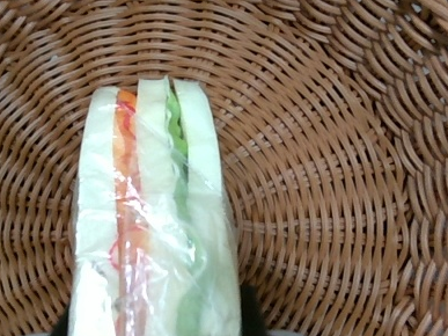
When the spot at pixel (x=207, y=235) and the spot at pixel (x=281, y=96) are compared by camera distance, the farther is the spot at pixel (x=281, y=96).
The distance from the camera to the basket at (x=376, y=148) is 0.20 m.
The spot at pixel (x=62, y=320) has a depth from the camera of 0.13 m.
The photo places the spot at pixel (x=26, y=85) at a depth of 0.20 m.
